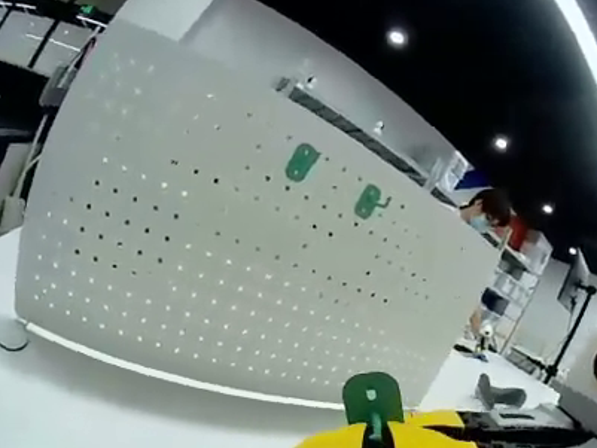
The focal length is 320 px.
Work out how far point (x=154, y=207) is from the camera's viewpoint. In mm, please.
321 mm.
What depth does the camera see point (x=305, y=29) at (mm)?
2622 mm.
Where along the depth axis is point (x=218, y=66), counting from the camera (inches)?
12.1 in.
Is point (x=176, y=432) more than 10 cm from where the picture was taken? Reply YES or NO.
YES.
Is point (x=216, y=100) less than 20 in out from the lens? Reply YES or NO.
YES.
